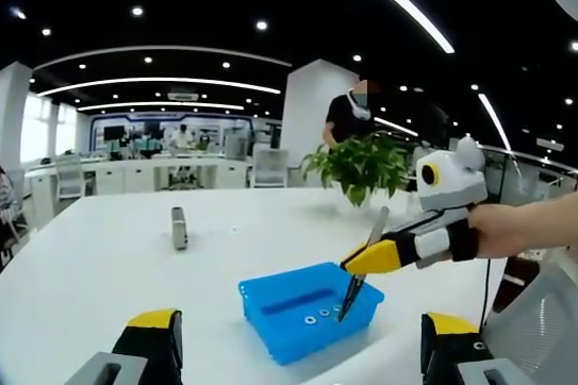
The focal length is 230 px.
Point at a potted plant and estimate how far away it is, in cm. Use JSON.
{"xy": [366, 165], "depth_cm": 71.8}
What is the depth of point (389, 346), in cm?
24.2
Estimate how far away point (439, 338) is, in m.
0.067
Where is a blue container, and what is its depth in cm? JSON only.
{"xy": [281, 301], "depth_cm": 31.6}
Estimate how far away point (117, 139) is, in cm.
375.7
